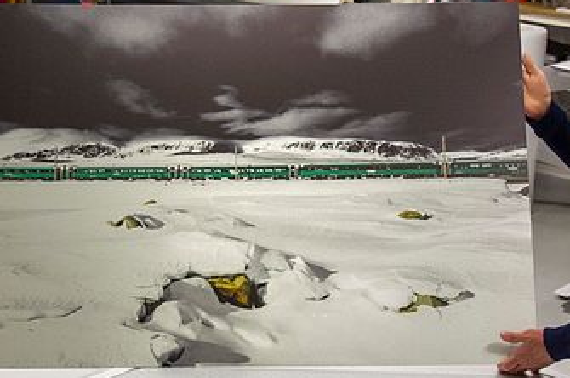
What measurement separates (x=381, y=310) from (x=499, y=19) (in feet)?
2.01

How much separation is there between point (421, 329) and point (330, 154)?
37 cm

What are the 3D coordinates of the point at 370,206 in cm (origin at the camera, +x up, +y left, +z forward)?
(-3, -16, 213)

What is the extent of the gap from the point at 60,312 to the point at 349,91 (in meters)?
0.68

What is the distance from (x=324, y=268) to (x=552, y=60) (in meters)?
4.49

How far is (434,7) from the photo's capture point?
86.4 inches

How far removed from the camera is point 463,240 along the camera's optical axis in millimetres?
2112

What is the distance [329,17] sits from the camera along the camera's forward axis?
7.10ft

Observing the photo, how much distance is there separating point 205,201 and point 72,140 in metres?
0.27

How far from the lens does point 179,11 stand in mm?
2151

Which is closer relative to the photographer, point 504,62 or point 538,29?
point 504,62

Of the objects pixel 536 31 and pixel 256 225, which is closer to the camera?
pixel 256 225

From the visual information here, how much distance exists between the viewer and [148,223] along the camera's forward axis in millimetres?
2087

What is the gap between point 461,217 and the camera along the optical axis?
2.12 metres

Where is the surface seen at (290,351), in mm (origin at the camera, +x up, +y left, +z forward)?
(-294, -9, 2025)

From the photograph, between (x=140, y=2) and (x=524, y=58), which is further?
(x=140, y=2)

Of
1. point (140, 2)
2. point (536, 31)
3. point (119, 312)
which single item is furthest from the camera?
point (536, 31)

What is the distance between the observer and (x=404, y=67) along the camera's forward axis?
2.16 meters

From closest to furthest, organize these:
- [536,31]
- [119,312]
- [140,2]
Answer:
1. [119,312]
2. [140,2]
3. [536,31]

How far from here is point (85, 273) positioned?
2051 mm

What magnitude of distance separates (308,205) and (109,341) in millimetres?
448

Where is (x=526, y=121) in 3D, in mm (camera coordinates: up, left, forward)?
(141, -506, 2359)

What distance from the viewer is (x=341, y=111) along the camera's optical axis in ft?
7.01
